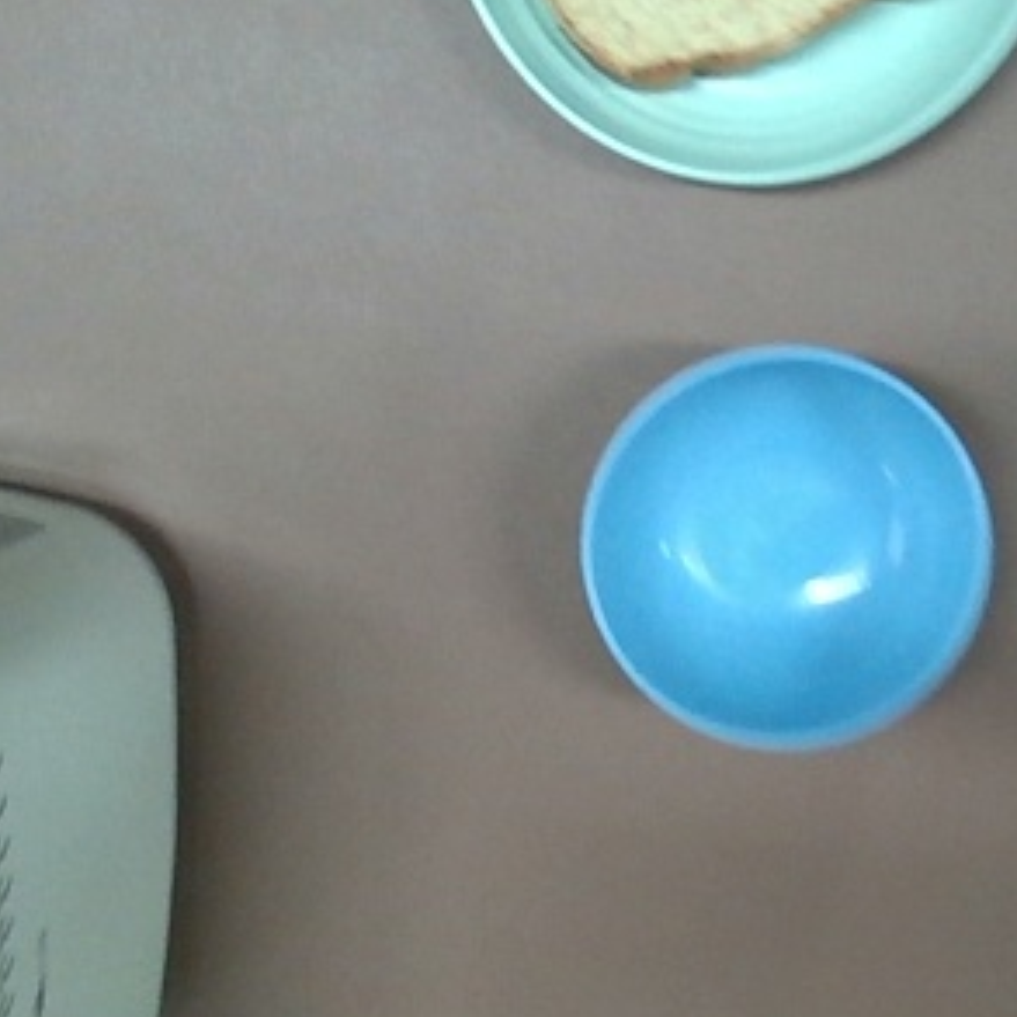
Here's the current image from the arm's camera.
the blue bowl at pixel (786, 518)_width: 136 millimeters
